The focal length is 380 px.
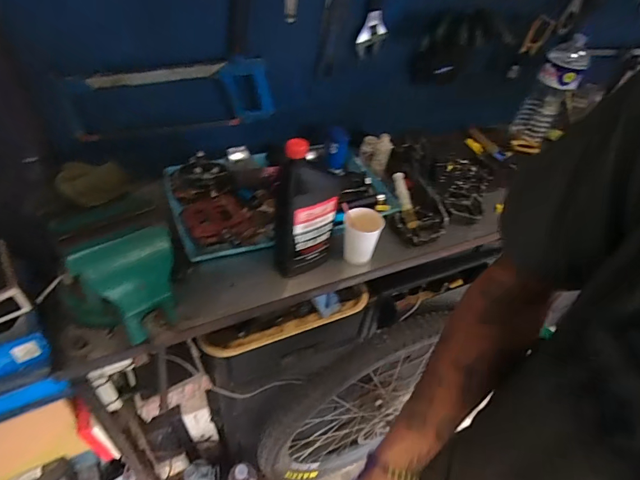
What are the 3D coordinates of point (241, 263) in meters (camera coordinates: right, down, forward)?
(-0.145, 0.044, 0.709)

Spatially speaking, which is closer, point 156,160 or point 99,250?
point 99,250

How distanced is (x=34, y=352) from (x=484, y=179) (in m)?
1.119

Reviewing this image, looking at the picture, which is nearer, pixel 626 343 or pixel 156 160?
pixel 626 343

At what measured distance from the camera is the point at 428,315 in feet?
2.960

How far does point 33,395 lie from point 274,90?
2.581 feet

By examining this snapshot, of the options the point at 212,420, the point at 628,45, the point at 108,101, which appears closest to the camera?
the point at 108,101

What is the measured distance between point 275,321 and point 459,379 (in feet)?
1.510

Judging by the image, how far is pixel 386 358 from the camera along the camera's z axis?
836mm

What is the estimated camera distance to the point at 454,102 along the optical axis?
3.672 ft

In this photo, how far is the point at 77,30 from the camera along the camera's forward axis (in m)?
0.603

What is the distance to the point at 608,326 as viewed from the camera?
0.212m

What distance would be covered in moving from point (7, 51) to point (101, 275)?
410 mm

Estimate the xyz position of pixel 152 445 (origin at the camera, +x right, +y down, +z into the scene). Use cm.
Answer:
(-41.0, 50.2, 93.6)

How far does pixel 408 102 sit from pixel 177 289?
2.586 feet

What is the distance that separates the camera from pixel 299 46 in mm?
787

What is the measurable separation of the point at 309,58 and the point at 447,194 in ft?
1.460

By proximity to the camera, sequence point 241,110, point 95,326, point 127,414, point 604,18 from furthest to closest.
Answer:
point 604,18 > point 127,414 > point 241,110 > point 95,326

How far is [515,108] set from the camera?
121.6cm

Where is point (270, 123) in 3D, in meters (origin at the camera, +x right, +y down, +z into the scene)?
(-0.112, -0.262, 0.857)

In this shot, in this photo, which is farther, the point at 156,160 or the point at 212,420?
the point at 212,420

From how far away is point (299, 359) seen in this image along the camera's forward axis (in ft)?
2.918

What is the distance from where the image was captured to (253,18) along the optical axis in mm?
684
